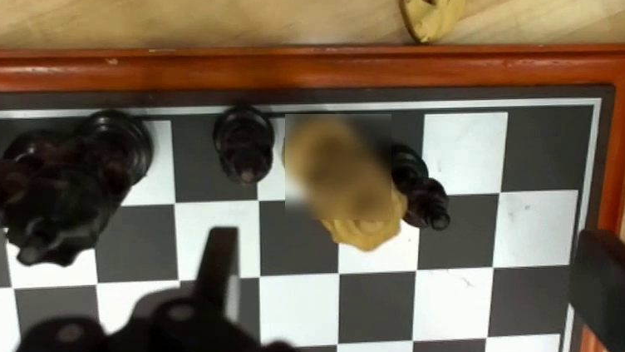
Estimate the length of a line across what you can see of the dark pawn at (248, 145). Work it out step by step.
True size ≈ 2.3 cm
Endpoints: (214, 145), (273, 145)
Size in the image = 273 - 214 = 59 px
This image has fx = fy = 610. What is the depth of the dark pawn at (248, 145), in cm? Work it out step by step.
Distance = focal length · true size / size in the image = 610 · 2.3 / 59 = 23.8 cm
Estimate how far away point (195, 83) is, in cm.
27.8
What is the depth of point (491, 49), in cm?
29.1
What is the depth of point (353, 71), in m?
0.28
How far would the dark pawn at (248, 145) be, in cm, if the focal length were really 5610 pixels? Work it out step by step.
Distance = focal length · true size / size in the image = 5610 · 2.3 / 59 = 218.7 cm
